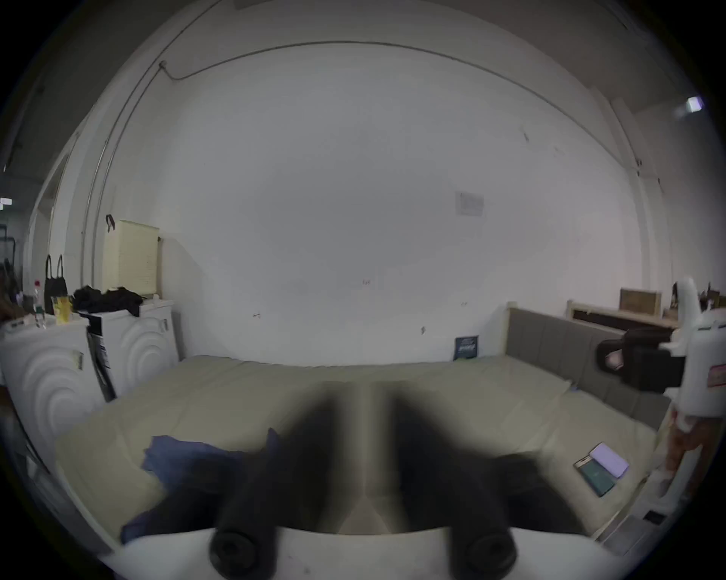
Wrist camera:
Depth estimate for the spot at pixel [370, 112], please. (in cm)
It's about 112.2 cm away.
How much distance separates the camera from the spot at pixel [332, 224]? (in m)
Depth: 1.162 m.
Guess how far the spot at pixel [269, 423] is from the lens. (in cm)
58.5 cm or so.
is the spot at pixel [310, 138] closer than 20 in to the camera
nope
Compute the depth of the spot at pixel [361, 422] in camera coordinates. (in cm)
Its depth is about 63.4 cm.
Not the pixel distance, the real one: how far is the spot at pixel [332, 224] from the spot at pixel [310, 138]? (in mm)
Best guess: 619 mm.
